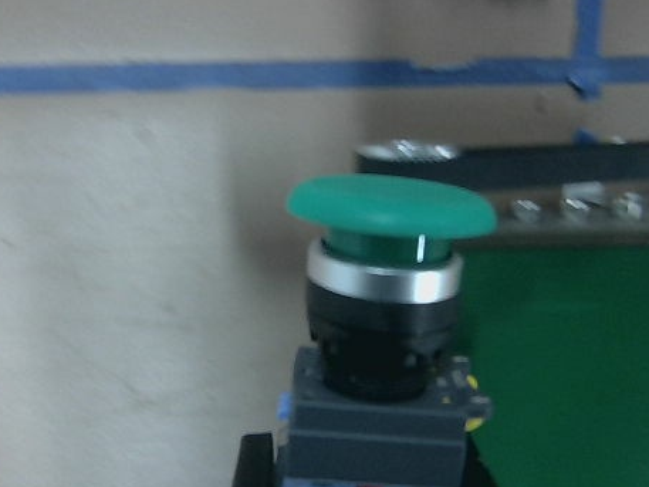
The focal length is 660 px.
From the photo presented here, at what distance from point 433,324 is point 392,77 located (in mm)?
131

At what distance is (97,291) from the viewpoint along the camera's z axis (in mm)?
242

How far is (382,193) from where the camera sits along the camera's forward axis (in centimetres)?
12.9

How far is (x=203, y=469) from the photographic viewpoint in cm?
26.3

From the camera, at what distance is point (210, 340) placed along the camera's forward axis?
0.822 feet

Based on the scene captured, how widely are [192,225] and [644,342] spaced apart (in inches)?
5.94

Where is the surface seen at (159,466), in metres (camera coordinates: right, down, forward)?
(-0.066, 0.089, 0.261)

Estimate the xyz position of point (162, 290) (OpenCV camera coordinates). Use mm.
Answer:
(-61, 18, 244)

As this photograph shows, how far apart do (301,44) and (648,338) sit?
0.469 feet

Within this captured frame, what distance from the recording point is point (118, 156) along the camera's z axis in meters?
0.232

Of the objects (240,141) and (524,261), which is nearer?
(524,261)

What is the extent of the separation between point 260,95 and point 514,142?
94mm

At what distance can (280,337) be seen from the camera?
25.3 cm

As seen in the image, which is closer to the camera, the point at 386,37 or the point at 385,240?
the point at 385,240

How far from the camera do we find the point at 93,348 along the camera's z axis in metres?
0.247

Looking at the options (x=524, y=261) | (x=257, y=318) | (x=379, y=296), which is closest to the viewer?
(x=379, y=296)

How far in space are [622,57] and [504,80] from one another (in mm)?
44

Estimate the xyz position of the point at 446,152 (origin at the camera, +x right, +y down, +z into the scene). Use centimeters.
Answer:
(3.2, -2.4, 17.4)

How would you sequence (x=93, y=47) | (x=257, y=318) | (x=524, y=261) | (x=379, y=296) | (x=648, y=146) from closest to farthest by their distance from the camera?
1. (x=379, y=296)
2. (x=524, y=261)
3. (x=648, y=146)
4. (x=93, y=47)
5. (x=257, y=318)

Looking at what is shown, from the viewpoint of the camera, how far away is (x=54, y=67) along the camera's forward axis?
8.78 inches

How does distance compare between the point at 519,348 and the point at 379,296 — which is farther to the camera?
the point at 519,348

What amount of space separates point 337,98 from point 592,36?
0.094 m

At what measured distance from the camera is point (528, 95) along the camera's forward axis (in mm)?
240
